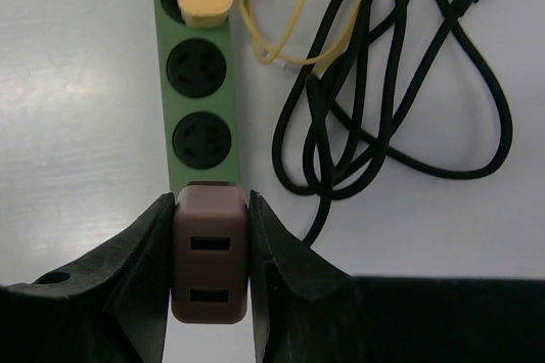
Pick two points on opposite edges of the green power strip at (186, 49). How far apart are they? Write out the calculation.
True size ≈ 4.4 cm
Edge pixels: (159, 52), (230, 46)
Size in pixels = √((230 - 159)² + (52 - 46)²) = 71 px
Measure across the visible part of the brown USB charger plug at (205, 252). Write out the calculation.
True size ≈ 1.7 cm
Edge pixels: (172, 252), (246, 253)
Size in pixels = √((246 - 172)² + (253 - 252)²) = 74 px
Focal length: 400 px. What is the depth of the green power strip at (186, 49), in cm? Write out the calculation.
Distance = focal length × true size / size in pixels = 400 × 4.4 / 71 = 24.8 cm
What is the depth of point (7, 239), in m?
0.28
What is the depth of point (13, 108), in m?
0.27
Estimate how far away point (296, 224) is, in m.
0.29
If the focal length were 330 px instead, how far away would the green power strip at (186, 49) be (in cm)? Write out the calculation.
Distance = focal length × true size / size in pixels = 330 × 4.4 / 71 = 20.5 cm
